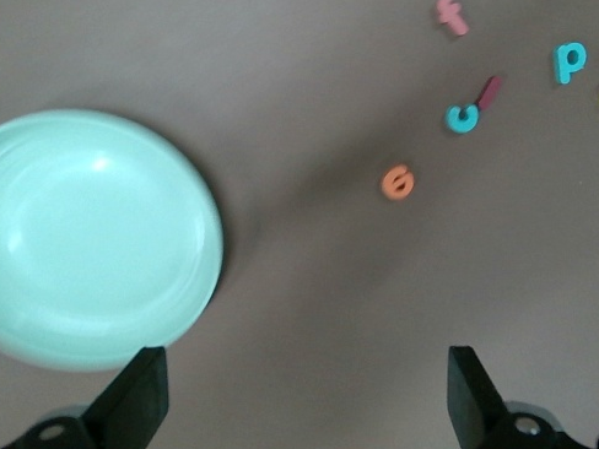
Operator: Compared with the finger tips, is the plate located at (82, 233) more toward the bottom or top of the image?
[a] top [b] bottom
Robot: a
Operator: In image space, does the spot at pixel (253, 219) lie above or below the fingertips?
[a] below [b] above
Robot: b
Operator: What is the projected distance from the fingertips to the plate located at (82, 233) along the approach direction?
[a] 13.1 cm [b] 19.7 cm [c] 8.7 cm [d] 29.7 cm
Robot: b
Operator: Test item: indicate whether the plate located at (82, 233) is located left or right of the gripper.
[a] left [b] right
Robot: a
